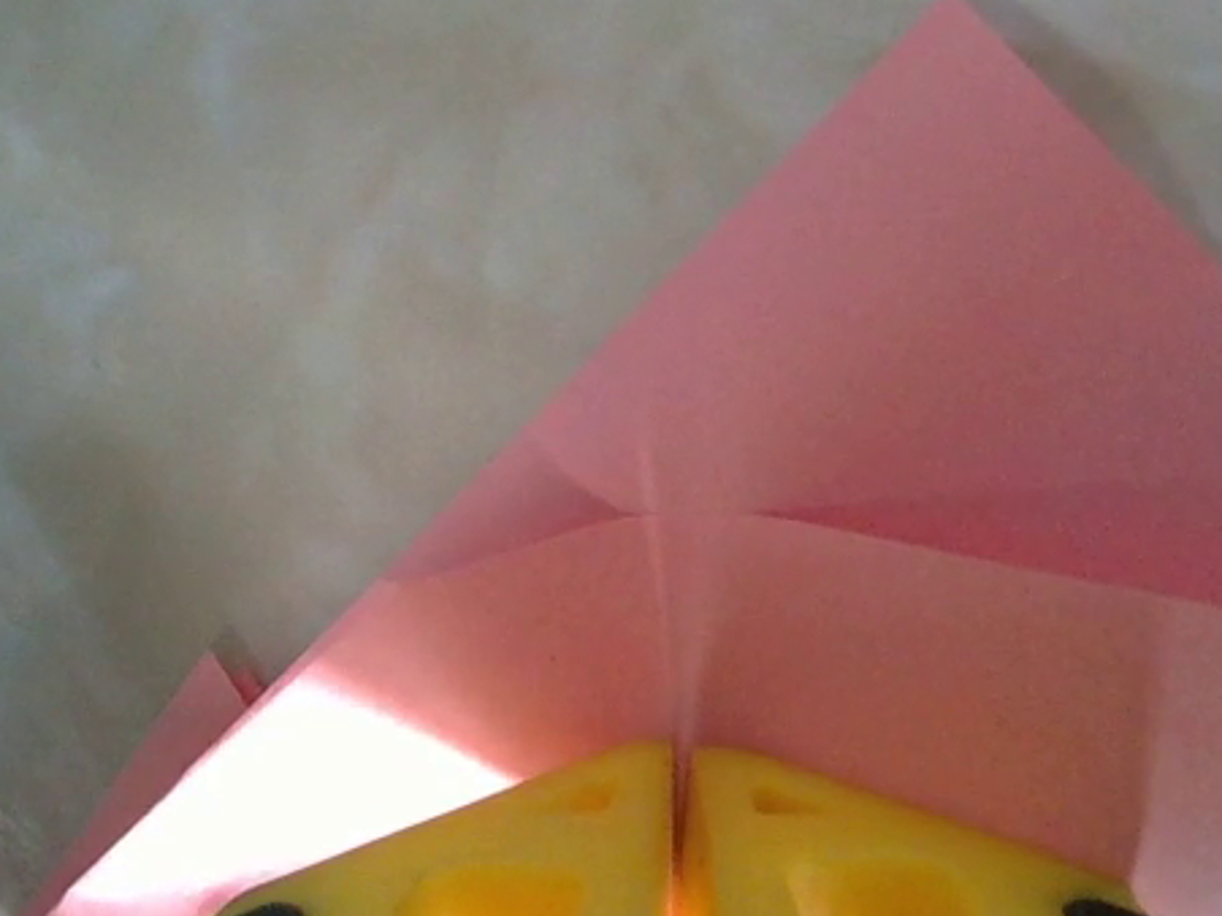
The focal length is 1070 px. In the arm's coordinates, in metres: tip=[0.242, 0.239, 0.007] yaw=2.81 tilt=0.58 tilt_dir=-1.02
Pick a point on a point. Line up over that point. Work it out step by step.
Point: at (963, 25)
Where the gripper would land: (703, 796)
Gap right in the picture ≈ 0.022 m
Gap up in the picture ≈ 0.063 m
Picture right, in the arm's axes = (cos(yaw), sin(yaw)) = (cos(2.81), sin(2.81)) = (-0.946, 0.326)
Picture up, in the arm's axes = (-sin(yaw), cos(yaw)) = (-0.326, -0.946)
Move = gap right * picture right + gap up * picture up = 0.022 * (-0.946, 0.326) + 0.063 * (-0.326, -0.946) = (-0.041, -0.052) m
Target = tip + move = (0.242, 0.239) + (-0.041, -0.052) = (0.201, 0.187) m
Length of the move = sqrt((-0.041)^2 + (-0.052)^2) = 0.066 m
Lined up before moving (within 0.02 m)? 0.066 >= 0.02, so no
